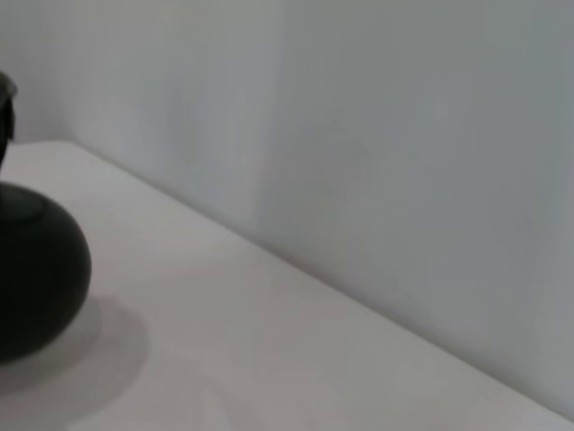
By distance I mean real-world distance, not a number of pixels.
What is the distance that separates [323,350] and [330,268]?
0.093m

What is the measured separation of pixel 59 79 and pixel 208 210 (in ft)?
1.065

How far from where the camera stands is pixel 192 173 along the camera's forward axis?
1.991 ft

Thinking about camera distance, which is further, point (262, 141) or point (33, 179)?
point (33, 179)

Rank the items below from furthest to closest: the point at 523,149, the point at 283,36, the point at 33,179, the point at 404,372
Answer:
the point at 33,179, the point at 283,36, the point at 404,372, the point at 523,149

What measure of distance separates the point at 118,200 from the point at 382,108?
349 millimetres

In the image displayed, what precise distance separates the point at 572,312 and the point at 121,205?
17.90 inches

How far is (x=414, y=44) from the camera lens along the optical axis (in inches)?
14.97

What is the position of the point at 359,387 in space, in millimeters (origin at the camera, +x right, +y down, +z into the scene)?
(47, 112, 379)

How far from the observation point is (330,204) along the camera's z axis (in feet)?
1.547

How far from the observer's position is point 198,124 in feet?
1.891

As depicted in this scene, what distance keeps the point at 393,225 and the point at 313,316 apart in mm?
95

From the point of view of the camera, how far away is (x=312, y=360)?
402 millimetres

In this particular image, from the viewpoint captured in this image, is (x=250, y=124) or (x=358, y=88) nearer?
(x=358, y=88)

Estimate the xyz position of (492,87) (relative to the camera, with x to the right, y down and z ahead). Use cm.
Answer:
(12.4, -7.7, 35.1)

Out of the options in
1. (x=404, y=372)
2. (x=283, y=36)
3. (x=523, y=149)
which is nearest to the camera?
(x=523, y=149)

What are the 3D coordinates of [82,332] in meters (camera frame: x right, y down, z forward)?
(-0.146, 0.084, 0.418)

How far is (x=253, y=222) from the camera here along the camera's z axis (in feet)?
1.812

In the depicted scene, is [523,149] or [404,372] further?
[404,372]

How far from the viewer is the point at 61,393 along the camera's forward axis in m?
0.361

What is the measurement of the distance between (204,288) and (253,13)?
0.231 meters

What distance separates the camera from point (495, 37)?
1.123 ft

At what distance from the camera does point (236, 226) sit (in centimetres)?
57.4
